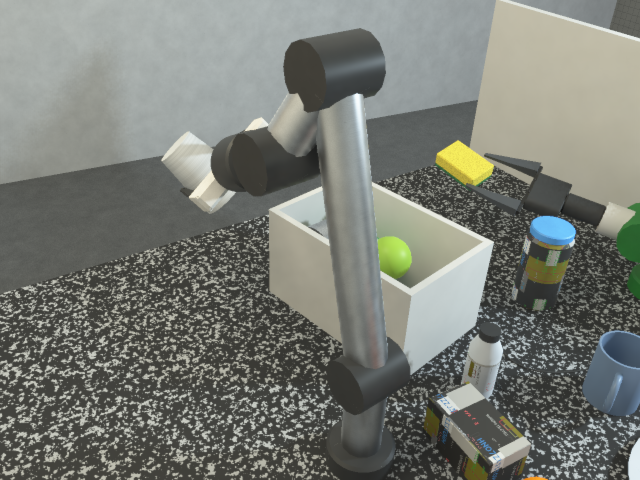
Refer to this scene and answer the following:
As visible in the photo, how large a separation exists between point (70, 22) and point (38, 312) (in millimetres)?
1802

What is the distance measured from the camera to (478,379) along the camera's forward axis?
0.91 metres

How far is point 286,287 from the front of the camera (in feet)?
3.55

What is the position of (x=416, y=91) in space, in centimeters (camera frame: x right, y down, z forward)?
(52.7, -81.1, 345.5)

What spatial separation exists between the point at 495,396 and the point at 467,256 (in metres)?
0.21

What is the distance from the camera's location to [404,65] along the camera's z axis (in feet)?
10.93

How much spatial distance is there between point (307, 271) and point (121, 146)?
2.08m

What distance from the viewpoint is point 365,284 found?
680 mm

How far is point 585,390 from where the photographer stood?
0.94 metres

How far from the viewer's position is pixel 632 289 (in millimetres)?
1150

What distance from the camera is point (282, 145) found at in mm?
640

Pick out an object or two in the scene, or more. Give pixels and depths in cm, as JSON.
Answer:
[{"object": "mug", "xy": [614, 375], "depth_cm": 88.2}, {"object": "sponge", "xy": [464, 164], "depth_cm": 119.4}]

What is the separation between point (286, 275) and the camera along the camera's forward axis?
1.07 m

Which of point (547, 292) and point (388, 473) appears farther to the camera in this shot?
point (547, 292)

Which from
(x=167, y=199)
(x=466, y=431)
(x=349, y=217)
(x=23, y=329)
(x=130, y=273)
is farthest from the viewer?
(x=167, y=199)

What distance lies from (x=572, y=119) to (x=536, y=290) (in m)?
0.47

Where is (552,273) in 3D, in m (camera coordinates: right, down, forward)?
(0.388, 0.056, 1.055)

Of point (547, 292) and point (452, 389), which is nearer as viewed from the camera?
point (452, 389)
